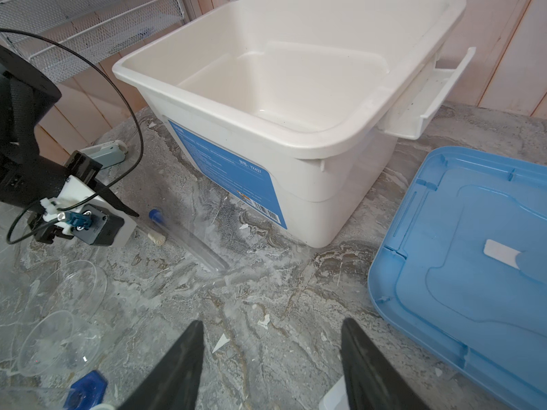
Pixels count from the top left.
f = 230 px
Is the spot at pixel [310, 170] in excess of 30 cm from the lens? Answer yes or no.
no
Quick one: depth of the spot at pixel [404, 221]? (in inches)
approximately 10.6 in
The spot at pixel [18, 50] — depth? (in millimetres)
approximately 375 mm
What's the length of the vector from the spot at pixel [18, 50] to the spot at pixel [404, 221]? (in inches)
approximately 25.4 in
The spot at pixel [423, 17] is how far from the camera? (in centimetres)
approximately 22.3 cm
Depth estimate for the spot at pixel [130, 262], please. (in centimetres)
approximately 31.9 cm
